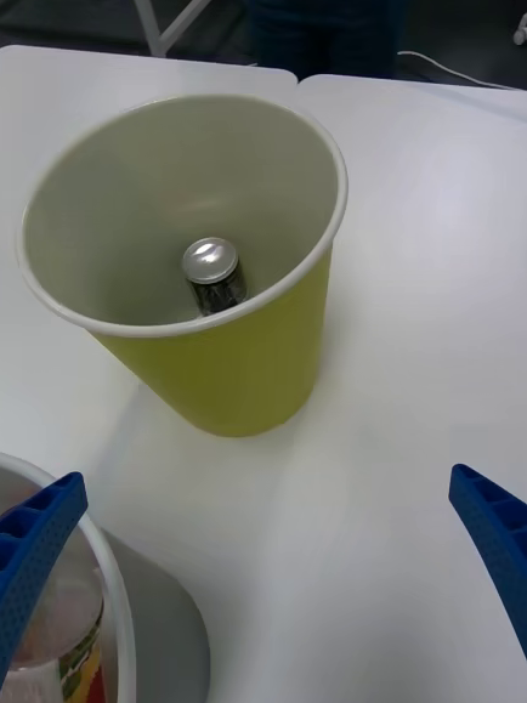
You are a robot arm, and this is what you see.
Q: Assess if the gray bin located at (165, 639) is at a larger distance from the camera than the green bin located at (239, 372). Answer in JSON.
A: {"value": false}
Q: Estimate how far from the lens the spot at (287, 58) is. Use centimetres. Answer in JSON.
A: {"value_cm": 103.5}
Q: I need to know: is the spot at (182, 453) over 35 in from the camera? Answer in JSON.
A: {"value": false}
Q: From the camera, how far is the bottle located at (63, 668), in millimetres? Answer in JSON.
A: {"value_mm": 259}
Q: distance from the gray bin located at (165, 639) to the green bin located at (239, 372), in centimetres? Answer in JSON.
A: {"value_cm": 15.3}
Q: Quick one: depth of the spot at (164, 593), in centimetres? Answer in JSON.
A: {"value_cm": 29.0}
